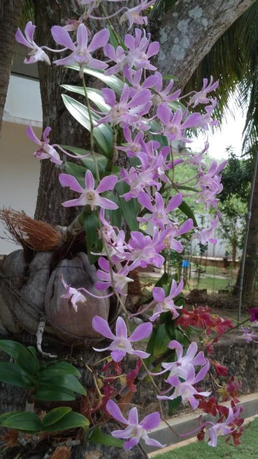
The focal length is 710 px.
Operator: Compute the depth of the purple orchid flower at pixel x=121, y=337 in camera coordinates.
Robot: 71.1 cm
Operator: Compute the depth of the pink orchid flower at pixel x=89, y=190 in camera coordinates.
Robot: 70.7 cm
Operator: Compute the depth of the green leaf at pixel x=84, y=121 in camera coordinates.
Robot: 87.1 cm
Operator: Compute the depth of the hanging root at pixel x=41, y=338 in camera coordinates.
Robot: 92.6 cm
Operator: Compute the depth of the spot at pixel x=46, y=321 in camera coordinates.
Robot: 96.4 cm
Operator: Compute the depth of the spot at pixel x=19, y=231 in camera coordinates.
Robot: 103.4 cm
